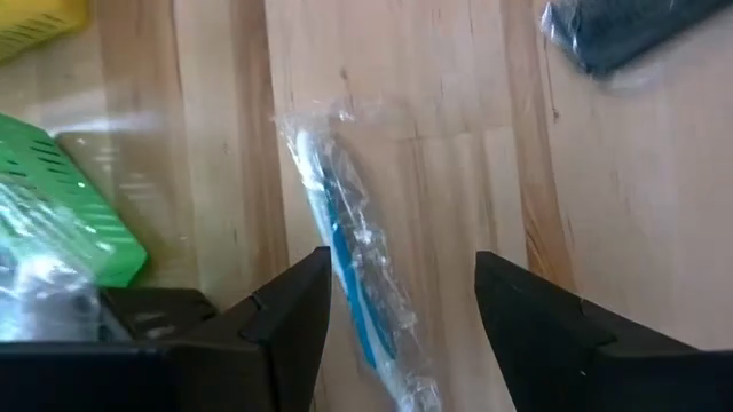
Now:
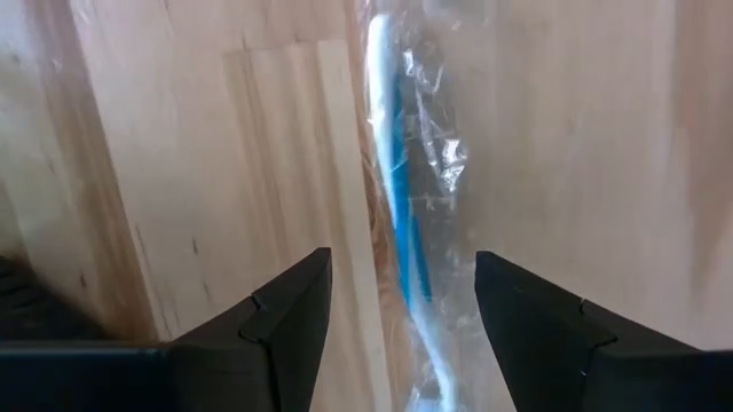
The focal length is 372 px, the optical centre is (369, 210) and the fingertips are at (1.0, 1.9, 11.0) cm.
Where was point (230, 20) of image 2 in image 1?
[406, 114]
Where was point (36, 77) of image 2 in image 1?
[237, 158]
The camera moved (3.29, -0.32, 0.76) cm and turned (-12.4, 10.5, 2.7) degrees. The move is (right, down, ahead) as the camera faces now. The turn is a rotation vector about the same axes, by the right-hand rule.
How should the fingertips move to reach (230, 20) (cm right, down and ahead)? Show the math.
In image 1: (406, 114)
Lens distortion: small
Without the rotation = (406, 114) rotated by (12.4, -10.5, -2.7) degrees = (331, 21)
Shift in x = 331 - 230 = 101 px
Pixels from centre = 331 - 369 = -38 px
Depth = (focal length × move right - pixels from centre × move ahead) / shift = (372 × 3.29 - (-38) × 0.76) / 101 = (1223.88 - (-28.88)) / 101 = 1252.76 / 101 = 12.4 cm
Right of the camera = (x - centre x) × depth / focal length = (230 - 369) × 12.4 / 372 = -4.6 cm
Down from the camera = (y - centre y) × depth / focal length = (20 - 210) × 12.4 / 372 = -6.3 cm
Offset = (right, down, depth) - fingertips = (-4.6, -6.3, 12.4) - (1.0, 1.9, 11.0) = (-5.6, -8.2, 1.4) cm
Between the fingers? no
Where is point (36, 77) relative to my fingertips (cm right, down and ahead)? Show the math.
In image 1: (237, 158)
Lens distortion: small
Without the rotation = (237, 158) rotated by (12.4, -10.5, -2.7) degrees = (138, 72)
Shift in x = 138 - 36 = 102 px
Pixels from centre = 138 - 369 = -231 px
Depth = (focal length × move right - pixels from centre × move ahead) / shift = (372 × 3.29 - (-231) × 0.76) / 102 = (1223.88 - (-175.56)) / 102 = 1399.44 / 102 = 13.7 cm
Right of the camera ≈ -12.4 cm
Down from the camera ≈ -5.0 cm
Offset = (right, down, depth) - fingertips = (-12.4, -5.0, 13.7) - (1.0, 1.9, 11.0) = (-13.4, -6.9, 2.7) cm
Between the fingers? no
